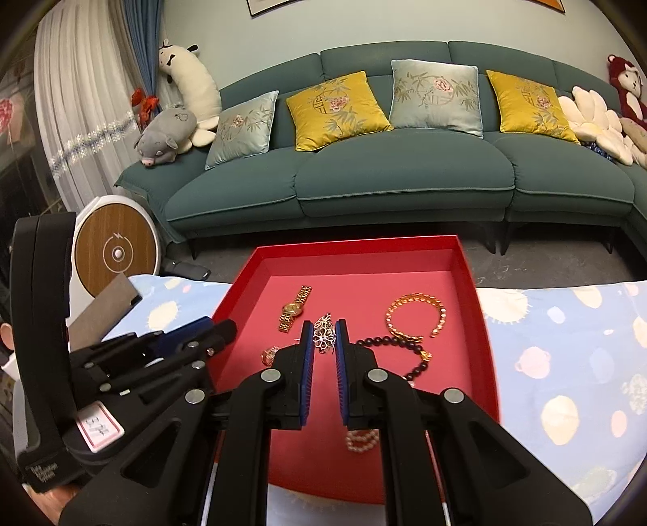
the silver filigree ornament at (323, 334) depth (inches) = 9.3
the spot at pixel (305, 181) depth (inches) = 29.5
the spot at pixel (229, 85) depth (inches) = 48.0
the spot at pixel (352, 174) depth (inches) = 27.3
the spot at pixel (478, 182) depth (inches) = 22.6
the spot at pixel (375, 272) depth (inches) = 11.2
